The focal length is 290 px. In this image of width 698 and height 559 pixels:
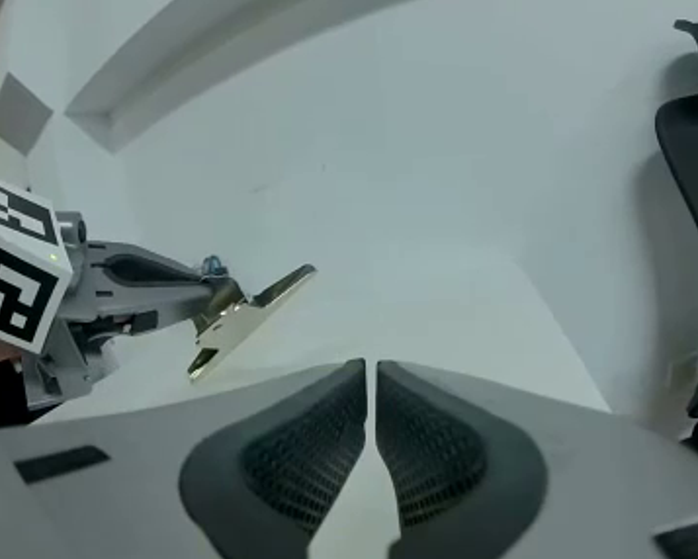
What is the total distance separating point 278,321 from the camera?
69.4 cm

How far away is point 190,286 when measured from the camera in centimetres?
23.9

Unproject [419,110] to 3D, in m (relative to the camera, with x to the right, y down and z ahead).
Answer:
(0.148, -0.351, 0.539)

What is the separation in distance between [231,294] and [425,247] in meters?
0.475

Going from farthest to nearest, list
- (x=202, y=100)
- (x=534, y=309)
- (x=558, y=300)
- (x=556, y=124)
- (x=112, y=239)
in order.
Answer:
(x=112, y=239)
(x=202, y=100)
(x=558, y=300)
(x=556, y=124)
(x=534, y=309)

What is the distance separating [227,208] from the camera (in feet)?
2.532

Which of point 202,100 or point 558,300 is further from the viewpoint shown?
point 202,100

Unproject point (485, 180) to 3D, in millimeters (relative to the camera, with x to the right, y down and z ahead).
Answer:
(286, -197, 550)

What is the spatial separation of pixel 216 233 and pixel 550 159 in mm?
871

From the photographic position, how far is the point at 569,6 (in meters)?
0.352

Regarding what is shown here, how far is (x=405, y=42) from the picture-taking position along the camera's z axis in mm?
491

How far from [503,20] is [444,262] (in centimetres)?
55.1

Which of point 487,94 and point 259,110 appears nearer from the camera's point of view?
point 487,94

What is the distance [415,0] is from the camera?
1.471ft

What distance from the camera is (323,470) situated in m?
0.086

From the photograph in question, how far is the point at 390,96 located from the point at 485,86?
207mm

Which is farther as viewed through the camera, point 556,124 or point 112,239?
point 112,239

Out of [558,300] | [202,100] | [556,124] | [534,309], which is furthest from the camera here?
[202,100]

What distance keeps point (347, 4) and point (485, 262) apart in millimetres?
678

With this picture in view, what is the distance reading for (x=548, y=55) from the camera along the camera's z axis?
0.414 m

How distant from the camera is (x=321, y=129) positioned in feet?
2.022

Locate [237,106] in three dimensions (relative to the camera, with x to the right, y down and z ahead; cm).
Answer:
(-30.2, -44.0, 66.1)

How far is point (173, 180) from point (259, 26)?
52.6cm
